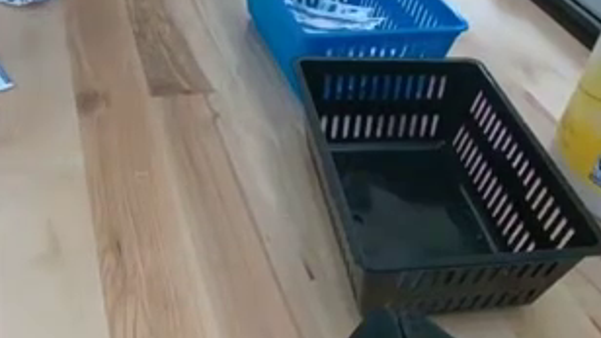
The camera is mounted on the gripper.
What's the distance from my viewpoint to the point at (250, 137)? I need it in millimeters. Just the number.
374
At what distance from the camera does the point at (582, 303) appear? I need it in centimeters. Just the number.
29.9
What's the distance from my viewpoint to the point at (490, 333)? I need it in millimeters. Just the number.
279
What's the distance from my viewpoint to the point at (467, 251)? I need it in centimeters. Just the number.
31.9
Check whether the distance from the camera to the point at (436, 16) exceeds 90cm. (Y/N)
N.
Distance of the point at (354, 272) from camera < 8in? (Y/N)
N.
